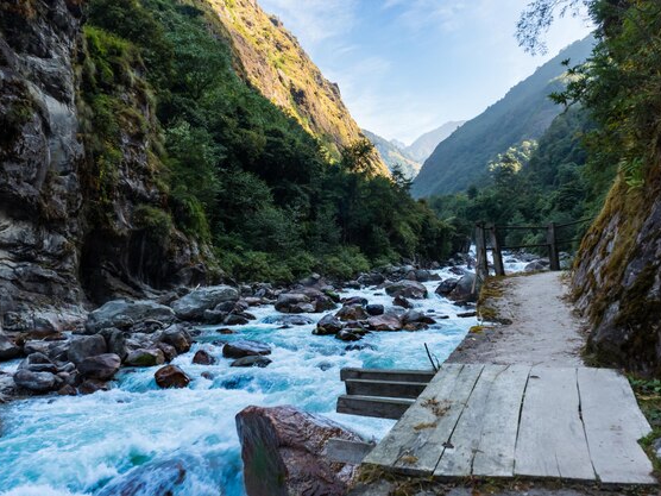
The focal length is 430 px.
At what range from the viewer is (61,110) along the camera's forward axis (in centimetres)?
1479

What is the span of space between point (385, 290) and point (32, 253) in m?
14.8

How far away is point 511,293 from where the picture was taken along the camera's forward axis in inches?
310

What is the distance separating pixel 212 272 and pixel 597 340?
18919mm

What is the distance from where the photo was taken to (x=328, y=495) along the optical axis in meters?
3.71

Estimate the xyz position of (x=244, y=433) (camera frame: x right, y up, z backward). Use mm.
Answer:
(-882, -1902, -4445)

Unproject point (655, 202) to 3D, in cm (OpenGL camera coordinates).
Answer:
(310, 43, -410)

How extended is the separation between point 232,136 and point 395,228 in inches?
778

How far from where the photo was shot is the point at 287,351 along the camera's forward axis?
413 inches

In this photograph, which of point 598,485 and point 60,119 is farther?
point 60,119

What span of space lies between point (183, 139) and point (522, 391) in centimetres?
2325

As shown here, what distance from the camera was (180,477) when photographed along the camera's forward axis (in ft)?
16.1

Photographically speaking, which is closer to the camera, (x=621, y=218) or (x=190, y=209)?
(x=621, y=218)

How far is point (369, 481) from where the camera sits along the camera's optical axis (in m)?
2.10

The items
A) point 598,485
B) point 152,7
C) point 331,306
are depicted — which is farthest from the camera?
point 152,7

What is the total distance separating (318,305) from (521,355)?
12965mm

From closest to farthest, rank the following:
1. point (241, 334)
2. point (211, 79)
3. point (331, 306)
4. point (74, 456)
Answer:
point (74, 456), point (241, 334), point (331, 306), point (211, 79)

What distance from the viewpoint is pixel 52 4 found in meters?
15.4

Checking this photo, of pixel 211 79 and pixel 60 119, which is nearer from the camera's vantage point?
pixel 60 119

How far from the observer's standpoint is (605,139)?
7452 millimetres

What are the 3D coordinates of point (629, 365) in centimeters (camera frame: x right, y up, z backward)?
(231, -91, -333)

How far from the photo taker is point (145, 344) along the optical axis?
10.5 metres

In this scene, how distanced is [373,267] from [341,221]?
572 centimetres
